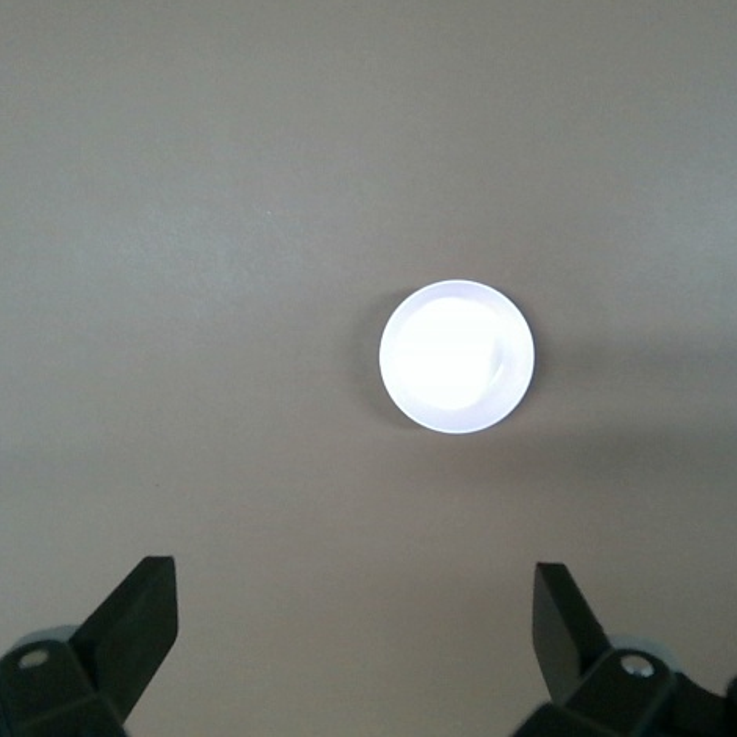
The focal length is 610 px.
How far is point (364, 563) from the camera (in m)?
0.536
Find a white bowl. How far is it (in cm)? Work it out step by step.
Location: (457, 353)
Endpoints: (402, 302), (510, 410)
Size in the image = sqrt((510 - 402)^2 + (410 - 302)^2) = 153 px
Physical size ≈ 12.1 cm
Depth = focal length * physical size / size in the image = 610 * 12.1 / 153 = 48.2 cm
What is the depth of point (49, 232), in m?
0.513
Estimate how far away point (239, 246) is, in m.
0.510
